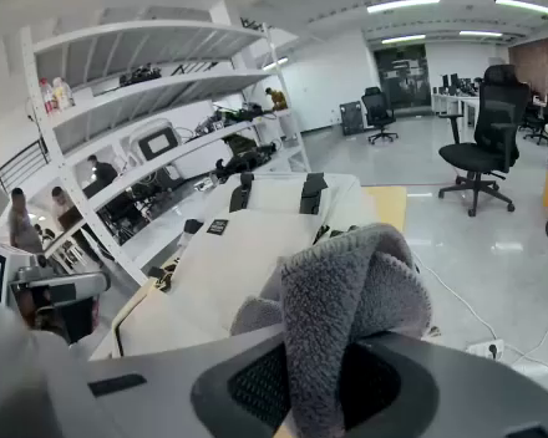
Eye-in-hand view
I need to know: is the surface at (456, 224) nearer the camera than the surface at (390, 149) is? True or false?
True.
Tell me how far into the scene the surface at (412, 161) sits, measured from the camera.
2.11 meters.
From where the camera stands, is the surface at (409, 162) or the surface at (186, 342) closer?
The surface at (186, 342).
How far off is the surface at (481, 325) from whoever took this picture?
0.46 meters.
